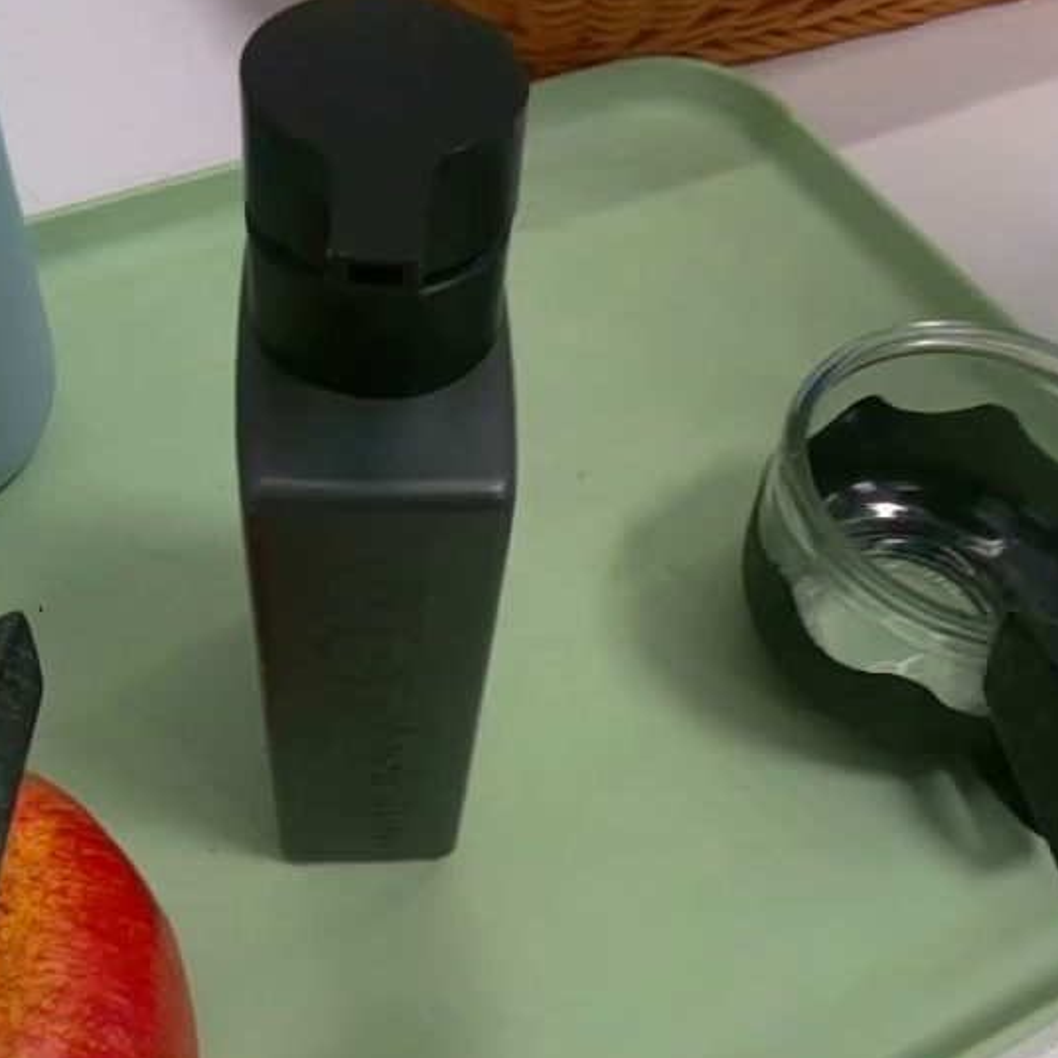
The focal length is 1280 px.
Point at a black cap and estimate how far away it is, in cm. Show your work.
Location: (379, 75)
Edges: (247, 194), (516, 194)
Size in pixels = 516 − 247 = 269 px
True size ≈ 3.1 cm
Depth = focal length × true size / size in pixels = 1280 × 3.1 / 269 = 14.8 cm
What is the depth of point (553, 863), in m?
0.240
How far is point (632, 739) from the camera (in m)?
0.255
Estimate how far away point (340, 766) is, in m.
0.207
